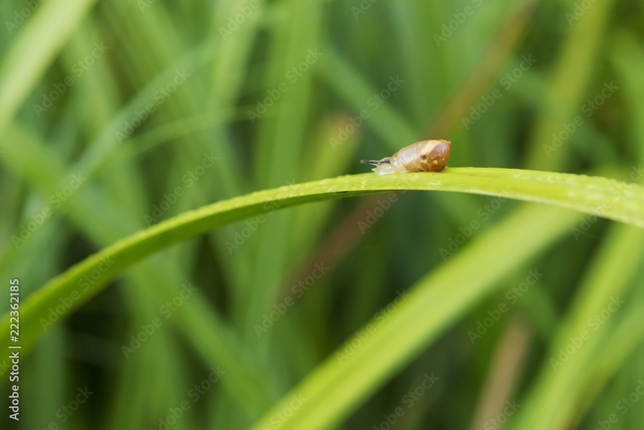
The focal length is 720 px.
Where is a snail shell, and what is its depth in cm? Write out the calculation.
Position in the image: (415, 158)
Edges: (360, 162), (449, 151)
Apparent size = sqrt((449 - 360)^2 + (162 - 151)^2) = 90 px
Physical size ≈ 1.3 cm
Depth = focal length * physical size / apparent size = 720 * 1.3 / 90 = 10.4 cm
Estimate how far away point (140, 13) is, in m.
0.136
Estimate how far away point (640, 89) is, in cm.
13.4
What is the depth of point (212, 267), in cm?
15.6
